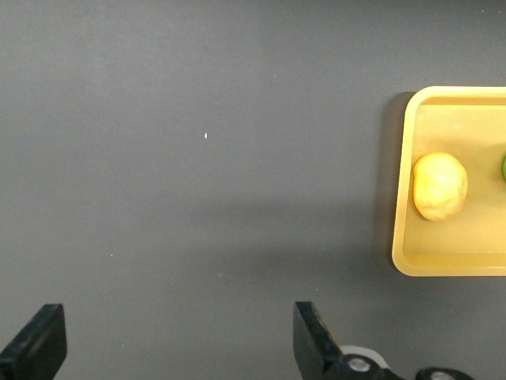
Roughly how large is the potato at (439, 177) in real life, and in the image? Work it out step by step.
Real size ≈ 9.0 cm
Endpoints: (439, 153), (439, 220)
Apparent size = 220 - 153 = 67 px
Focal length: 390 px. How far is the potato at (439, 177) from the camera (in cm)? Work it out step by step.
Depth = focal length · real size / apparent size = 390 · 9.0 / 67 = 52.4 cm
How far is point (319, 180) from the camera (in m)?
0.556
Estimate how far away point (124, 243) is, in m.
0.567
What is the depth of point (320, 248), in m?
0.574
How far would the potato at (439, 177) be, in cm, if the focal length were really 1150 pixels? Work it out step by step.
Depth = focal length · real size / apparent size = 1150 · 9.0 / 67 = 154.5 cm
